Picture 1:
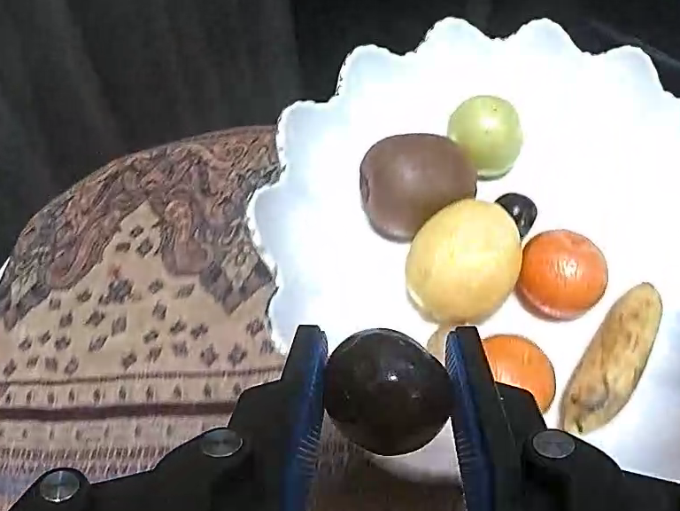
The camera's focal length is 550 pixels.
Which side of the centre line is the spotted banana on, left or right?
Right

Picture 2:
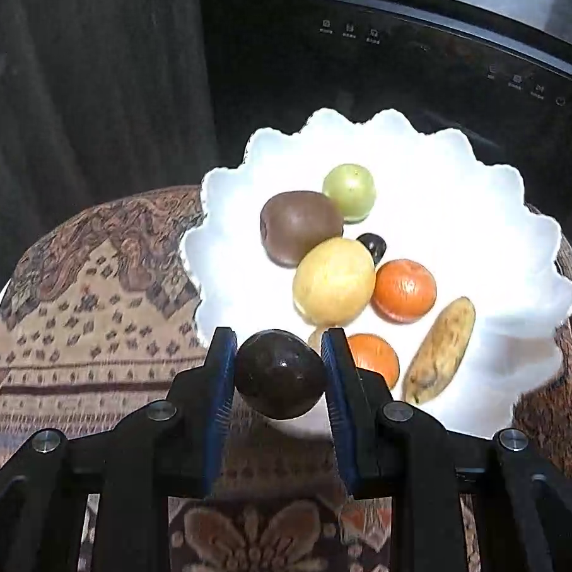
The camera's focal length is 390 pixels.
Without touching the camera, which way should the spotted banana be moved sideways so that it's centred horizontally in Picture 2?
Left

